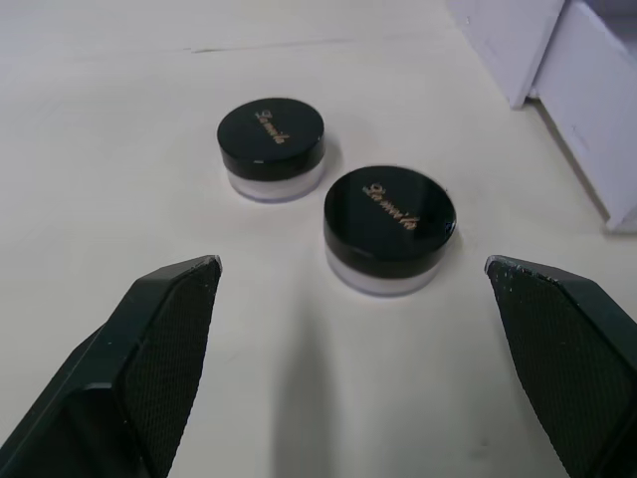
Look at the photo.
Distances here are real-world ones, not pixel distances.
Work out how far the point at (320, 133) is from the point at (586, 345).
I get 0.141 meters.
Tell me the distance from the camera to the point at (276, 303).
It's roughly 0.154 meters from the lens.
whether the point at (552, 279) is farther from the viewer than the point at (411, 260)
nope
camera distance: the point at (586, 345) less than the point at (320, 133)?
yep
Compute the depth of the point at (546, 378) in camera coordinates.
I'd say 0.075 meters.
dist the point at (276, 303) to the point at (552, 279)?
0.102 meters
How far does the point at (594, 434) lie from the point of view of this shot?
The point at (594, 434) sits about 0.062 meters away.
